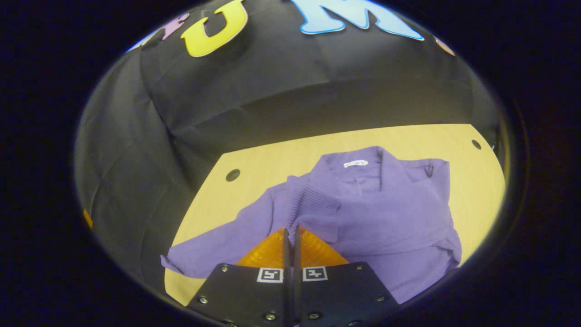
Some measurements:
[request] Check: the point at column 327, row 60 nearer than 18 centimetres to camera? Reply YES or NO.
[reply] NO.
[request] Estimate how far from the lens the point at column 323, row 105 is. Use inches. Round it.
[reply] 16 inches.
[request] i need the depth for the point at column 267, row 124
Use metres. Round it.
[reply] 0.50 metres.
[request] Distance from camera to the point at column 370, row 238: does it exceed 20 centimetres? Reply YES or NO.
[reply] NO.
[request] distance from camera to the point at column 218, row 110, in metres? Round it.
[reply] 0.48 metres.
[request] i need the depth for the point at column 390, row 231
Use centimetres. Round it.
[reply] 13 centimetres.
